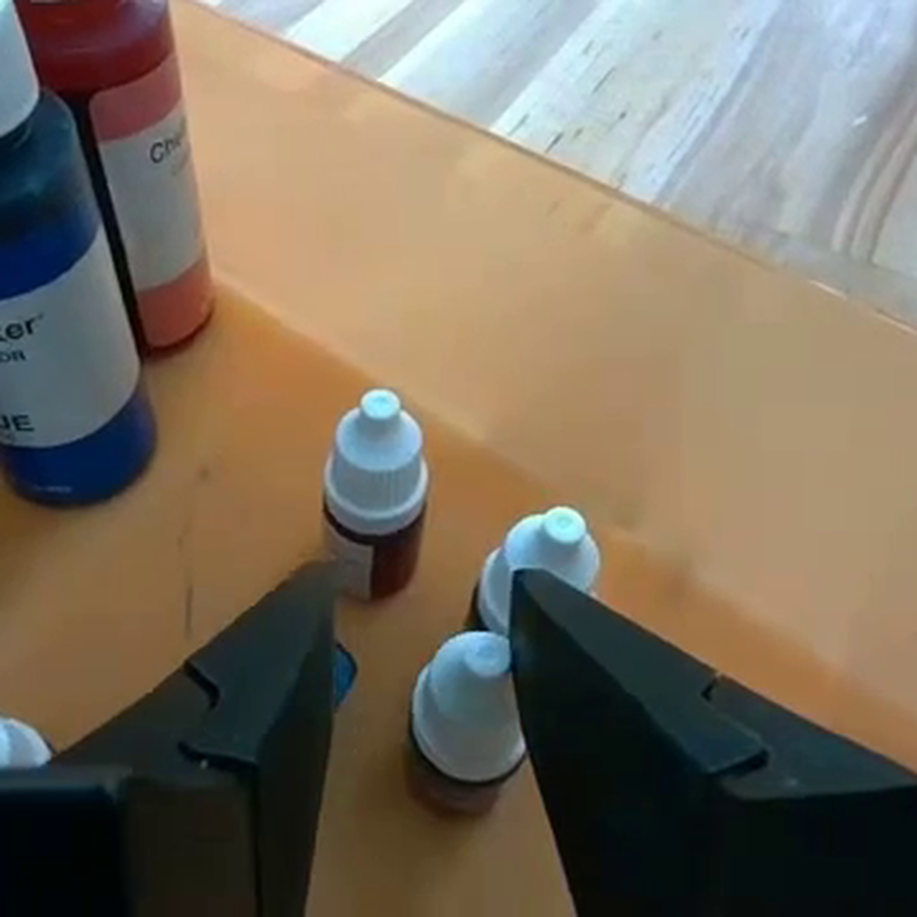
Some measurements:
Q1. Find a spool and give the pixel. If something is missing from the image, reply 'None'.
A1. None

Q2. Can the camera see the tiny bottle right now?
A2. Yes.

